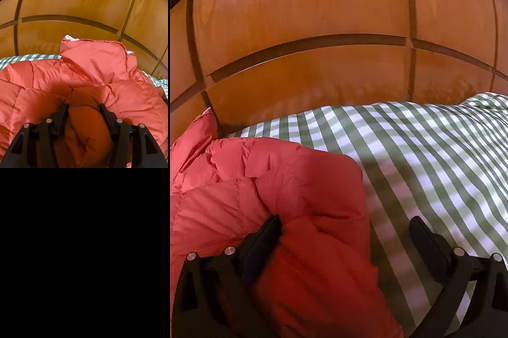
From the viewpoint of this photo, the panelling at (318, 65) is 8.7 inches away.
The depth of the jacket at (292, 181) is 4.5 inches.
As the crow flies, the panelling at (318, 65) to the jacket at (292, 181) is 8.2 inches.
The depth of pixel (371, 79) is 10.3 inches.
